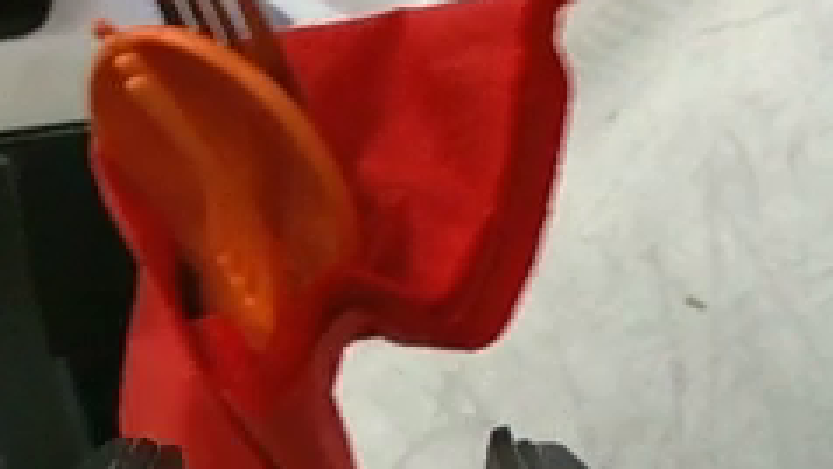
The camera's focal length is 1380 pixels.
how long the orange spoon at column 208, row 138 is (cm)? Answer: around 3.5 centimeters
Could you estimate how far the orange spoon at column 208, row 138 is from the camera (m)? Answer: It's about 0.159 meters away.
